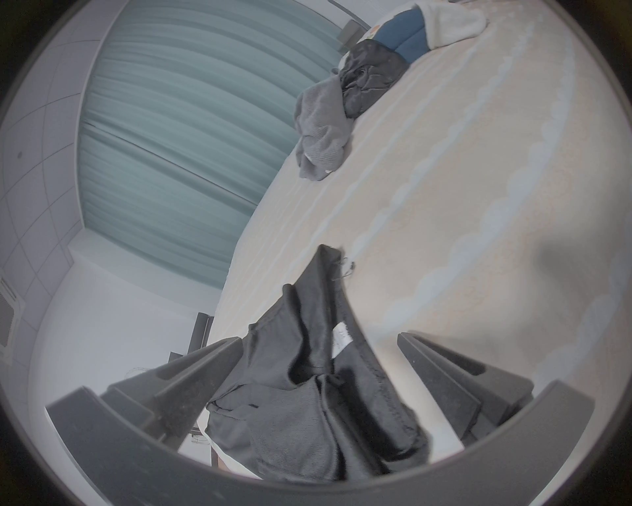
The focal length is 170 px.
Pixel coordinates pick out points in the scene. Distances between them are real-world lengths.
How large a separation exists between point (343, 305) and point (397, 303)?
0.158 ft

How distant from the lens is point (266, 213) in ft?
2.314

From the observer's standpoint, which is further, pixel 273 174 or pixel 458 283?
pixel 273 174

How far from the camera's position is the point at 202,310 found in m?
2.062

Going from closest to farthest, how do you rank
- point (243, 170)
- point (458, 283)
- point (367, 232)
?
point (458, 283), point (367, 232), point (243, 170)

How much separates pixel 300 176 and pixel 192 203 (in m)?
1.672

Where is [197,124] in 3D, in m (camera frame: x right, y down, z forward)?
(-0.954, -1.037, 0.995)

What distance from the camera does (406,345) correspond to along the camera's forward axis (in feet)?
0.246

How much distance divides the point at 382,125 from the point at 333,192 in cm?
12.5

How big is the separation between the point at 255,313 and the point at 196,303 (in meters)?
2.390

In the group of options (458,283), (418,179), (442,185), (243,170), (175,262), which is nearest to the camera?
(458,283)

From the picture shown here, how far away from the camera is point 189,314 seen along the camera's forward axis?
79.60 inches

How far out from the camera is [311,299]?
0.530ft

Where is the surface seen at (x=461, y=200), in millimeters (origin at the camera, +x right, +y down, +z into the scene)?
(95, -35, 87)

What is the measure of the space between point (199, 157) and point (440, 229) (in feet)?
5.692

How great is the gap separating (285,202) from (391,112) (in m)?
0.346

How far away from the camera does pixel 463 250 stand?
79 millimetres

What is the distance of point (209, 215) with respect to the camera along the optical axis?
5.125 feet

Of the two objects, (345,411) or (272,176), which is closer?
(345,411)

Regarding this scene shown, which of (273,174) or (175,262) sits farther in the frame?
(175,262)

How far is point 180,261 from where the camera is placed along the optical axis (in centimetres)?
191.5

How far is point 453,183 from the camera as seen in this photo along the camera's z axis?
9.5 centimetres

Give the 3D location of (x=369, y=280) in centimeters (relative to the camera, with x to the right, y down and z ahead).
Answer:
(4.3, 2.1, 13.2)
